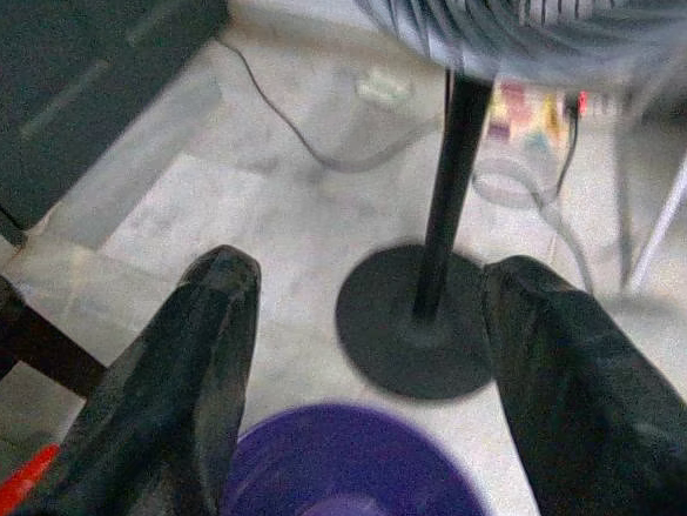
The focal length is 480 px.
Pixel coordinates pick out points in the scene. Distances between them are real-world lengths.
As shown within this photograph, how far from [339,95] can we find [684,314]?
0.759 metres

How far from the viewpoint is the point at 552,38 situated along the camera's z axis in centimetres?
24.9

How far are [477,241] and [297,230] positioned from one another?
0.320 meters

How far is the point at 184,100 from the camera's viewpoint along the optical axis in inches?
41.18

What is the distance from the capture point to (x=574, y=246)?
0.820 m

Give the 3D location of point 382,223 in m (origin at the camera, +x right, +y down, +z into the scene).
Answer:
(0.070, -0.063, 0.870)

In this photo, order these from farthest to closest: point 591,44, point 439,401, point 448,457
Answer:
point 439,401 > point 448,457 > point 591,44

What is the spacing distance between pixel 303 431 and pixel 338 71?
2.868ft

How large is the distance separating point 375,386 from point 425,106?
61.6 cm

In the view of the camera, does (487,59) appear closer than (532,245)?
Yes

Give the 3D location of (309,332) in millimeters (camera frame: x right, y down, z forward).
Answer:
(-56, 120, 772)

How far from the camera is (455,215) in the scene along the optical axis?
54.4 cm

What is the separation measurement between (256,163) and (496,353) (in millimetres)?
905

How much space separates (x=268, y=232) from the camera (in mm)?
868

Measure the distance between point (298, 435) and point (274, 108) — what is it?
2.519ft

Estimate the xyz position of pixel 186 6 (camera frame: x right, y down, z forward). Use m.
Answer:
(-0.354, -0.564, 1.038)

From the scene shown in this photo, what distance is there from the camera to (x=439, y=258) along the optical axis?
2.007ft

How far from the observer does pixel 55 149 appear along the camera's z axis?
0.871 meters

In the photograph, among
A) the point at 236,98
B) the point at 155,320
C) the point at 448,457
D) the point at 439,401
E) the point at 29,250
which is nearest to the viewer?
the point at 155,320

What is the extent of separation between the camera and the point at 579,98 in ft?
3.243

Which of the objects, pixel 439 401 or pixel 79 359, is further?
pixel 439 401

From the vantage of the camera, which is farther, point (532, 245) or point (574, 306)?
point (532, 245)

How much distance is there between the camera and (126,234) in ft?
2.859
